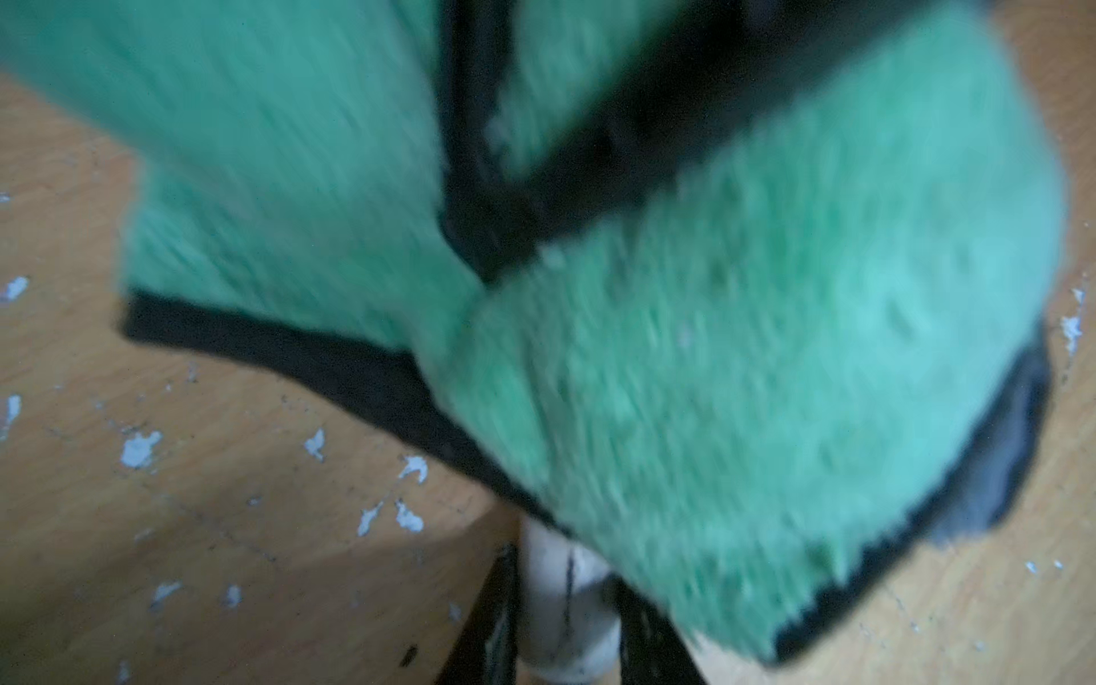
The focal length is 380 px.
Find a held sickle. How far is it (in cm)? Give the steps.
Pixel: (559, 569)
Opposite edges: (520, 599), (612, 600)
Apparent size = sqrt((612 - 520)^2 + (600 - 599)^2) = 92 px
Real size: about 1.8 cm
Distance = focal length * real size / apparent size = 380 * 1.8 / 92 = 7.4 cm
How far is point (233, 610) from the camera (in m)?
0.090
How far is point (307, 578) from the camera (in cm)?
9.3
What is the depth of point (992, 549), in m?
0.115
